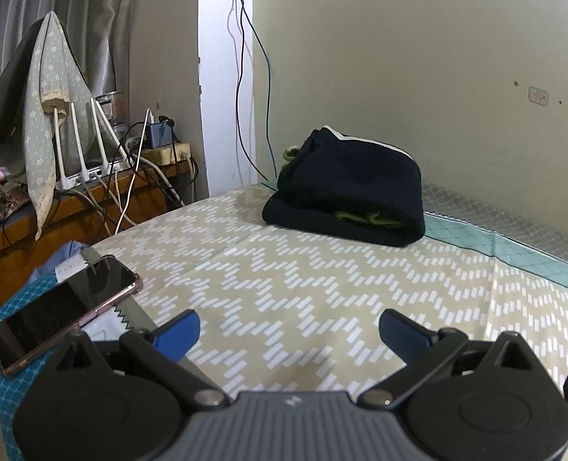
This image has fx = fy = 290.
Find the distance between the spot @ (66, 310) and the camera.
approx. 17.3 cm
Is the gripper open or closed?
Open
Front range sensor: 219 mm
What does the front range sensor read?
The front range sensor reads 219 mm.
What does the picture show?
A black gripper with blue-tipped fingers faces a patterned bed with a folded dark cloth on it, with a phone at the left and a wireless router and cables behind.
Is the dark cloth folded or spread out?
Folded
